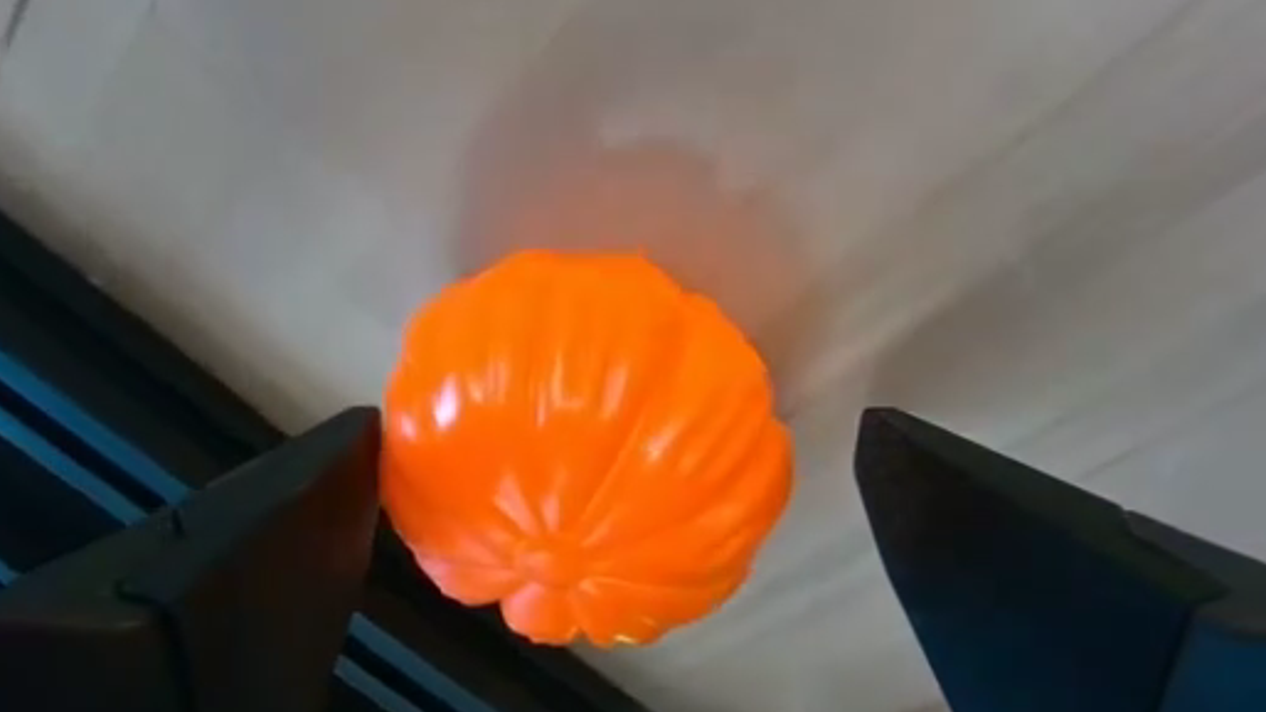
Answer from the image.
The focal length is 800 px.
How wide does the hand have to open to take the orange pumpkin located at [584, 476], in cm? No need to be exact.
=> Maybe 4 centimeters.
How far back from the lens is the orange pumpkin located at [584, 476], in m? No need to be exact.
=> It's about 0.08 meters away.
